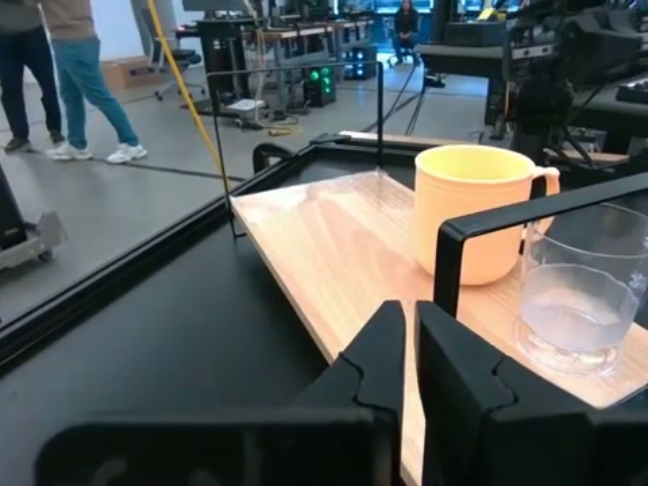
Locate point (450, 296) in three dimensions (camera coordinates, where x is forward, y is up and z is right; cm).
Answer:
(13.1, -1.6, 3.9)

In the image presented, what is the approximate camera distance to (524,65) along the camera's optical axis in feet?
1.494

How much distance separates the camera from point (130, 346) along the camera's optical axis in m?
0.387

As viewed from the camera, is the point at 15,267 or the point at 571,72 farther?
the point at 15,267

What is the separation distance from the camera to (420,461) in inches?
8.51

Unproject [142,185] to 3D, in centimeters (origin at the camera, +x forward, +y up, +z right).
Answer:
(336.6, 42.2, -132.3)

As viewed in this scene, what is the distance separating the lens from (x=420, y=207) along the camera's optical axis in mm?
323

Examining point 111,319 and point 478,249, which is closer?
point 478,249

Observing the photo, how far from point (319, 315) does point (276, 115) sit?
16.721 ft

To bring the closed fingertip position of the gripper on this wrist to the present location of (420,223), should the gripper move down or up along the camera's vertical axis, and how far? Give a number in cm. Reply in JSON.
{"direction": "up", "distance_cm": 3.5}

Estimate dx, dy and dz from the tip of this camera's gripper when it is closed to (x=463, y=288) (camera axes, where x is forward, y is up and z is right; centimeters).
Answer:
(22.3, -1.5, 8.7)

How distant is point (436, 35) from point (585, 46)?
84.0 cm

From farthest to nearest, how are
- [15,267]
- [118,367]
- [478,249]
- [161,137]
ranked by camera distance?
[161,137]
[15,267]
[118,367]
[478,249]

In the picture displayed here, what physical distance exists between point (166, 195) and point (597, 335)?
322.2 centimetres

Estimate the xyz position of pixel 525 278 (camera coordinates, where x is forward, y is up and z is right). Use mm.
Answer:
(264, -23, 127)

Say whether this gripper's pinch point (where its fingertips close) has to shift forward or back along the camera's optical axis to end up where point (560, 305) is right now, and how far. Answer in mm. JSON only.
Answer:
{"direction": "forward", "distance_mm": 134}

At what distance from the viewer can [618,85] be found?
0.810m

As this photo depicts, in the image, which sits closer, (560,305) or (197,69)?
(560,305)

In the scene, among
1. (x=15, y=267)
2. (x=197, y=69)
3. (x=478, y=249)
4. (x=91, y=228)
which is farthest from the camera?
(x=197, y=69)

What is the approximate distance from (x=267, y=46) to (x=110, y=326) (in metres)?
5.400

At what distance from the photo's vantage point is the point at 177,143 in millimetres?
4340

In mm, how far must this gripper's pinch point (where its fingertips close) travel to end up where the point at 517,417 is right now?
58

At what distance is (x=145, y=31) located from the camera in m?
6.331

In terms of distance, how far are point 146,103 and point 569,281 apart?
6412mm

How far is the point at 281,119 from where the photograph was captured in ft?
16.478

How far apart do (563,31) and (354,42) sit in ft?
18.641

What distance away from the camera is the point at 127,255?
1.591 ft
